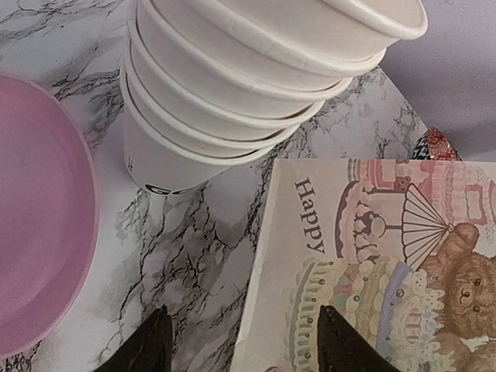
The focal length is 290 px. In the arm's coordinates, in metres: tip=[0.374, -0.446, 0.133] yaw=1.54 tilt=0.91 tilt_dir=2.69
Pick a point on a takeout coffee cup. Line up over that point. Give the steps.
Takeout coffee cup: at (231, 39)
Spot straight below the gripper: (168, 300)
Offset right in the picture ≈ -0.030 m (measured in the arm's xy plane; from this camera angle, the point appears right of the landing spot)
Offset up in the picture ≈ 0.064 m
Picture right, in the arm's axes = (cos(yaw), sin(yaw)) = (cos(1.54), sin(1.54)) = (0.031, 1.000)
Picture up, in the arm's axes = (-sin(yaw), cos(yaw)) = (-1.000, 0.031)
Move = offset right × picture right + offset up × picture up = -0.030 × (0.031, 1.000) + 0.064 × (-1.000, 0.031) = (-0.065, -0.028) m
New position = tip + move = (0.374, -0.446) + (-0.065, -0.028) = (0.309, -0.474) m
Distance to move = √((-0.065)² + (-0.028)²) = 0.071 m
Already lined up (within 0.02 m)? 0.071 ≥ 0.02, so no
